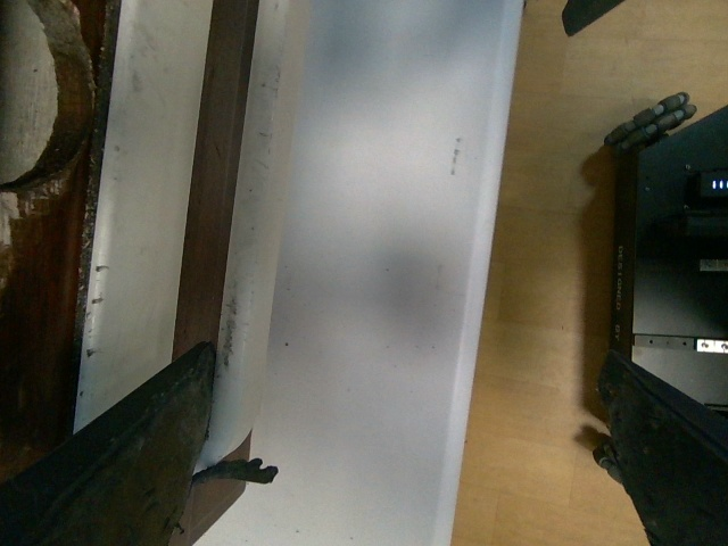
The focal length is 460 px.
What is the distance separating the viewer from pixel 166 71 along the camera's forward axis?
10.1cm

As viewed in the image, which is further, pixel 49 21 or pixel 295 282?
pixel 295 282

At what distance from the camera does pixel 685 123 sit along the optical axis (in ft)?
2.896

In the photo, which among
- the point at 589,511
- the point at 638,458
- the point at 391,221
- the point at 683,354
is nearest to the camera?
the point at 638,458

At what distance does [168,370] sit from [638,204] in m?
0.917

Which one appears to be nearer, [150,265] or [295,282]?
[150,265]

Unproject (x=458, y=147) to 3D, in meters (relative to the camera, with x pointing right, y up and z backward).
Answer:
(0.055, 0.076, -0.261)

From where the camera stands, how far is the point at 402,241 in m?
0.273

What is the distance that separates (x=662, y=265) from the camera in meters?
0.800

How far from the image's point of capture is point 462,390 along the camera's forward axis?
0.874 feet

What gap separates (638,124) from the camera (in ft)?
2.840

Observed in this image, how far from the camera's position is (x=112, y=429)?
0.229 ft

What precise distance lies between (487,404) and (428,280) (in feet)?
2.684

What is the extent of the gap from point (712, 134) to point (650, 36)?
0.303m

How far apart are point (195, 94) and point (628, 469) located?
0.408 ft

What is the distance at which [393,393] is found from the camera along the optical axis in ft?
0.919

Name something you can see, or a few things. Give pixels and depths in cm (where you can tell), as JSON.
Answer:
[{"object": "rough wood slice", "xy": [34, 102]}, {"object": "handle", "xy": [142, 226], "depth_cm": 10.0}]

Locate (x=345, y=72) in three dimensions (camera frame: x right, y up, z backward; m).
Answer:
(-0.011, 0.128, -0.278)
